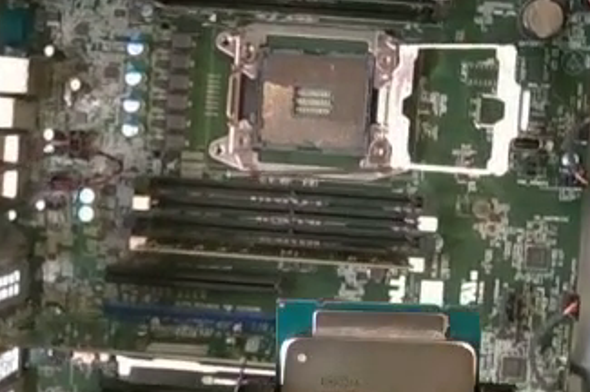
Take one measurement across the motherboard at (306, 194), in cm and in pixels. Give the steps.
Real size ≈ 28.6 cm
Edges: (29, 186), (579, 203)
Size in pixels = √((579 − 29)² + (203 − 186)²) = 550 px
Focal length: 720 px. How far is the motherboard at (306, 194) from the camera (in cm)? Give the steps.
Distance from the camera = focal length × real size ÷ size in pixels = 720 × 28.6 ÷ 550 = 37.4 cm
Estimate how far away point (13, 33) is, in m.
0.362
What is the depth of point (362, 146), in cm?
36.9
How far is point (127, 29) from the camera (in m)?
0.371
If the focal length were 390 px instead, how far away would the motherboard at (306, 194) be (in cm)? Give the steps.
Distance from the camera = focal length × real size ÷ size in pixels = 390 × 28.6 ÷ 550 = 20.3 cm
